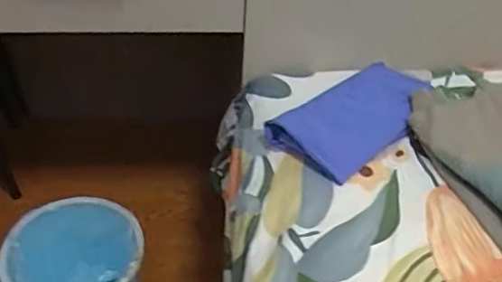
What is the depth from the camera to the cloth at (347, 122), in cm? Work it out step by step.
Edge pixels: (296, 155), (429, 83)
Actual span across the line of sight ≈ 22.4 cm
Apparent span = √((429 − 296)² + (155 − 83)²) = 151 px
Focal length ≈ 530 px
Distance = focal length × actual span ÷ apparent span = 530 × 22.4 ÷ 151 = 78.6 cm
